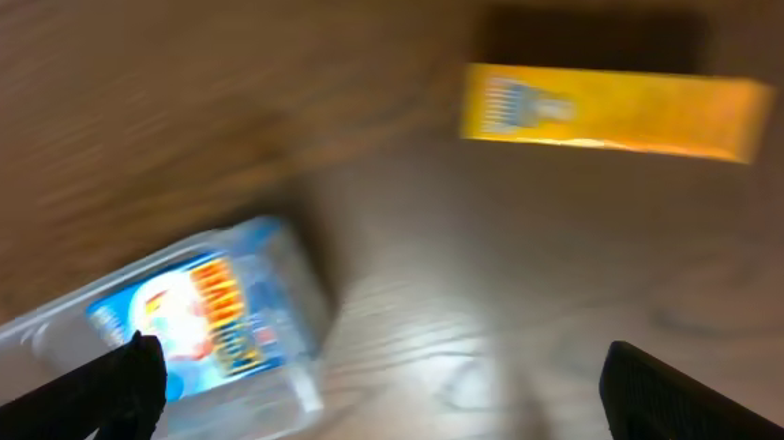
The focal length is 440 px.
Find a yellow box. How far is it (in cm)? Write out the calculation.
Pixel: (690, 116)
Opposite edges: (614, 148), (621, 72)
Span in pixels = sqrt((621 - 614)^2 + (148 - 72)^2) = 76 px
Physical span: about 3.9 cm
Depth = focal length * physical span / span in pixels = 440 * 3.9 / 76 = 22.6 cm
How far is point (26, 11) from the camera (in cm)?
33.1
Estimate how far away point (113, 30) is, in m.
0.324
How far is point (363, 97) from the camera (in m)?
0.306
